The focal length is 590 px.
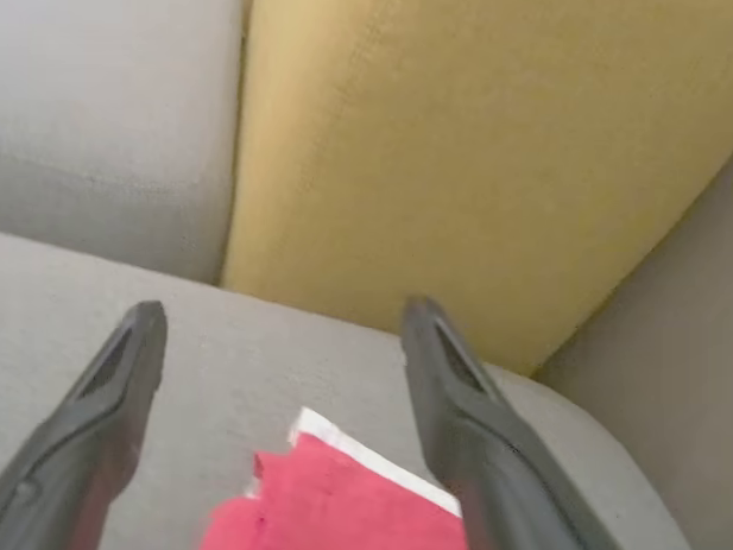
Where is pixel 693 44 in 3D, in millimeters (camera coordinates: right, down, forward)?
(194, -139, 379)

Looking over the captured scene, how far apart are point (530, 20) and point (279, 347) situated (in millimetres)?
241

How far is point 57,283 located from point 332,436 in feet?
0.58

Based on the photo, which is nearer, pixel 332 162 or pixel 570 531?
pixel 570 531

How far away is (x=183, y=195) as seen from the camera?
1.636 ft

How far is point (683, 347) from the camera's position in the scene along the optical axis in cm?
47.8

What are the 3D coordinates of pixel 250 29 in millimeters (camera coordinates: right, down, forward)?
(-191, -405, 940)

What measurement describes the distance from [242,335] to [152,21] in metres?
0.52

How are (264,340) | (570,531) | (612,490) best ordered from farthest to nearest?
(612,490)
(264,340)
(570,531)

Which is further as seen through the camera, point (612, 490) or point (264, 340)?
point (612, 490)

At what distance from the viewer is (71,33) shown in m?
0.56

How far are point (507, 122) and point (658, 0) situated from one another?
0.341 ft

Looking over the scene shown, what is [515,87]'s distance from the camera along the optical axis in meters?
0.38

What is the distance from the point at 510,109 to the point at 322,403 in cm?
21.8

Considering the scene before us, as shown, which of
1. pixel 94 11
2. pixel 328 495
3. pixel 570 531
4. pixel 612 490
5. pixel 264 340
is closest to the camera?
pixel 570 531

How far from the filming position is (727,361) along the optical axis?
0.45 m

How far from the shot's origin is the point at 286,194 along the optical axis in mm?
444

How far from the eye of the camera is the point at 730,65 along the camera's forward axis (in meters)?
0.39

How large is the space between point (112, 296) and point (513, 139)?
0.27 metres

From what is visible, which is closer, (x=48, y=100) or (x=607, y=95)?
(x=607, y=95)

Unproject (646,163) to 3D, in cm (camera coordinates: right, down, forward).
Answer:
(18.7, -7.6, 42.5)

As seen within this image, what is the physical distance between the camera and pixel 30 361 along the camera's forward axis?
0.821ft

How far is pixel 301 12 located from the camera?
19.96 inches
